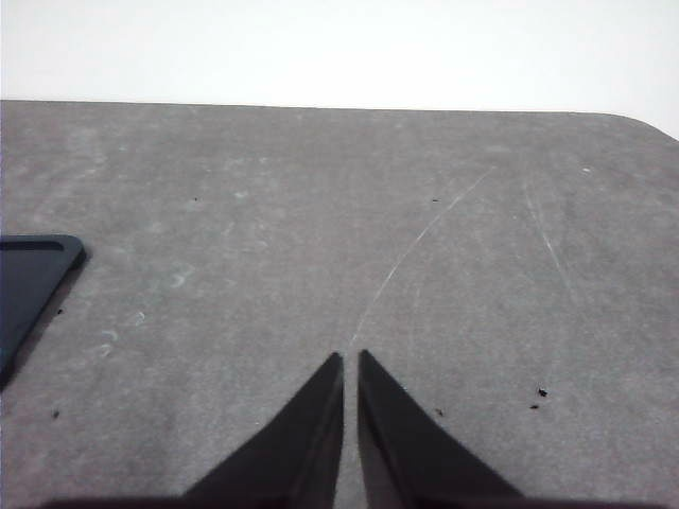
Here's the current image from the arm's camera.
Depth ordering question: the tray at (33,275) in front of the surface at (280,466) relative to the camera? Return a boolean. false
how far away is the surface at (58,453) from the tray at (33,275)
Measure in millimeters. Best guess: 155 millimeters.
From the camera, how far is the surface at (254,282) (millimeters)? That's 347 millimeters.
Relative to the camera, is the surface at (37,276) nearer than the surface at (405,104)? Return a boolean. true
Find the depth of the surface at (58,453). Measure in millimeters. Looks like 228 millimeters.
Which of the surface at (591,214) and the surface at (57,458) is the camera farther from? The surface at (591,214), it's more distant.
